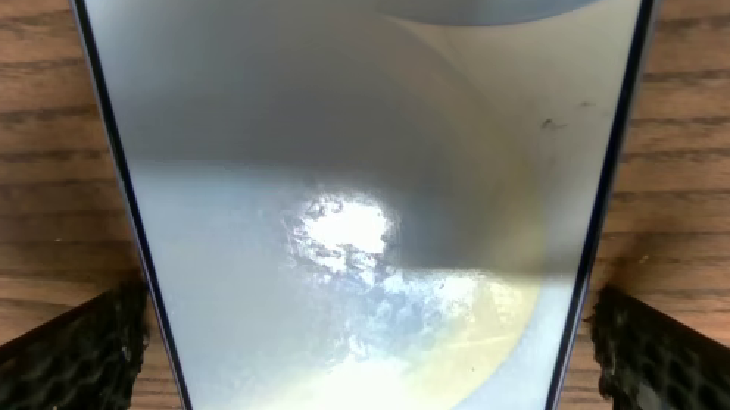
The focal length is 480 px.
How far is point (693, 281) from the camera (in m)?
0.09
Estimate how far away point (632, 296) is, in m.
0.09
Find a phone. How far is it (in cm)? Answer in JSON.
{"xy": [364, 40], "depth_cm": 7.0}
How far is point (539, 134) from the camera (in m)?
0.08
